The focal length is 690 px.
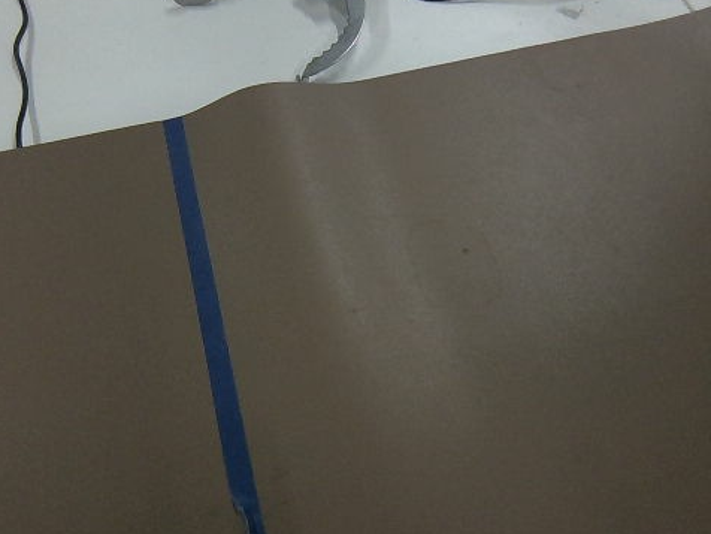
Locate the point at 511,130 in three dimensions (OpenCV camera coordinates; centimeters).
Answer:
(8.2, -7.1, 36.1)

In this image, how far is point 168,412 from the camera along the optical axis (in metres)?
0.290

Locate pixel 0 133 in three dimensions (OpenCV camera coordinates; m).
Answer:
(-0.249, -0.093, 0.495)

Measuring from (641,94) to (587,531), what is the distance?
0.762 feet

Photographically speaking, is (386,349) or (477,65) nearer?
(386,349)

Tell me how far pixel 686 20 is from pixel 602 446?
263 mm

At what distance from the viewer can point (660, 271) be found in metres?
0.320

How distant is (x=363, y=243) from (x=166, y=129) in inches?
4.82

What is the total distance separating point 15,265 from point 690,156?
1.097 ft

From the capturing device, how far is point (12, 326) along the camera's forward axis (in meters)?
0.310

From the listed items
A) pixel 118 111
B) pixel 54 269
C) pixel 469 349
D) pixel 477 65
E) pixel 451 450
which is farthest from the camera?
pixel 118 111

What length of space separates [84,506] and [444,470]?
141mm

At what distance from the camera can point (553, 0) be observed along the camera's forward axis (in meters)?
0.563

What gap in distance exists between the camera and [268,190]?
0.343 meters

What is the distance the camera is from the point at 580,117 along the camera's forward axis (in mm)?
365

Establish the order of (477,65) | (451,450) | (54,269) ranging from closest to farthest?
(451,450)
(54,269)
(477,65)

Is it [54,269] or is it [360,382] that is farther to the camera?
[54,269]

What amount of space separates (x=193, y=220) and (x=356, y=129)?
96 mm

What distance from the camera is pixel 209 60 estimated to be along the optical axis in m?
0.529

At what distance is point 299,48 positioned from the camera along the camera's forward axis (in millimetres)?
534

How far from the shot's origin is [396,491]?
0.273m

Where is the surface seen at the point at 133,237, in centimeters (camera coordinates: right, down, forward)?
(-10.5, -1.4, 33.2)

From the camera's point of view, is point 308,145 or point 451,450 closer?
point 451,450
